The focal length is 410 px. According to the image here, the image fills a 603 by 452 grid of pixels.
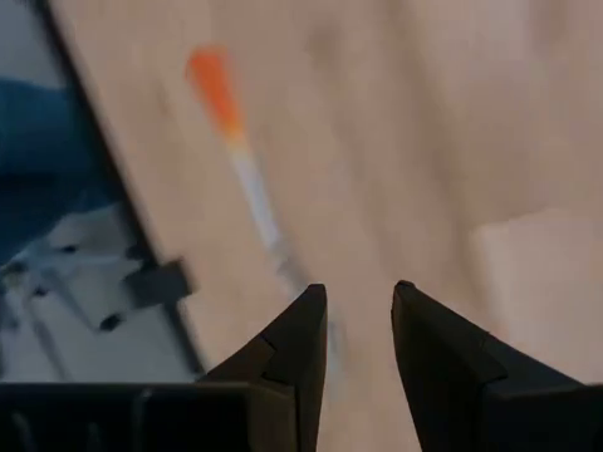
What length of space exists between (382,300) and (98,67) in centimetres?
21.5

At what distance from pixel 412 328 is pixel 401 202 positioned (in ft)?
0.36

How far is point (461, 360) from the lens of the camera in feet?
0.22

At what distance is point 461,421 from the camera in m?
0.07

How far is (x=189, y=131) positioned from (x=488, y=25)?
0.16m

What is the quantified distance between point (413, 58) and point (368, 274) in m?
0.10

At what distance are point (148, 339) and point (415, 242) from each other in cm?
20.8

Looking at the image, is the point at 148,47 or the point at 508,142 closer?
the point at 508,142

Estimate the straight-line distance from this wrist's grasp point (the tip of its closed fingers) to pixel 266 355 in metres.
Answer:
0.05

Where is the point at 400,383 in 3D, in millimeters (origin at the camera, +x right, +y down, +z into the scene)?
(53, 85, 216)

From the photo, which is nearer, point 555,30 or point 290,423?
point 290,423

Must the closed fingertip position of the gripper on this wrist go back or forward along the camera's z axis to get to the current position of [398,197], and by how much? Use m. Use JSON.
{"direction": "forward", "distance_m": 0.083}

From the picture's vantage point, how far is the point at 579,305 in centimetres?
16.8

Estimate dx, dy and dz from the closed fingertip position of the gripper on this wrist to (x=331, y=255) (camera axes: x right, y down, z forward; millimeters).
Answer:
(-1, -3, 106)

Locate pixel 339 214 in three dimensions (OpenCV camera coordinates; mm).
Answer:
(20, -6, 206)

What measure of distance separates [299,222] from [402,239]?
5.5cm

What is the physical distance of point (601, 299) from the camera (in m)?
0.16

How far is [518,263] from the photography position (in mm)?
175

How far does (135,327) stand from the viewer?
0.30m

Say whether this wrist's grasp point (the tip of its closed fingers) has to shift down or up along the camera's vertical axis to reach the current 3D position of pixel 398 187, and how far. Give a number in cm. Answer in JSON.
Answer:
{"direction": "up", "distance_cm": 3.7}

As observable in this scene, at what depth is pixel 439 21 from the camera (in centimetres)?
16.4

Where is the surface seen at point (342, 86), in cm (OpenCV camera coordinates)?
(1.9, -6.5, 18.9)

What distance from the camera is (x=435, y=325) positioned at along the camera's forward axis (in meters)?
0.08

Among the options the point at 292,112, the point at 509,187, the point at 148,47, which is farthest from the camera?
the point at 148,47

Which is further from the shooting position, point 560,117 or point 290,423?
point 560,117

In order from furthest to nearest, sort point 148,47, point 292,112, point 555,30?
1. point 148,47
2. point 292,112
3. point 555,30

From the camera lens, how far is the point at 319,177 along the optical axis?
20.6cm
